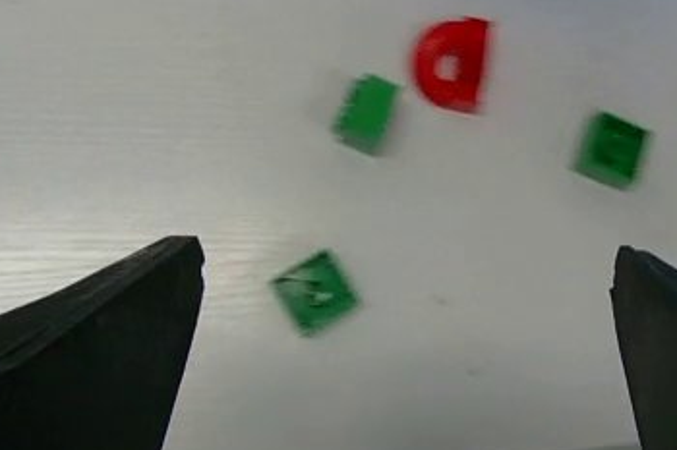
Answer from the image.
**From the camera's perspective, does the small green brick near [362, 124] sit right or left of the hand?**
left

**would the gripper's fingertips end up short of the green square near [314, 292] after going 7 cm forward?**
yes

**If the goal is to move the gripper away from the green square near [314, 292], is the correct sideways direction left or right?**
right

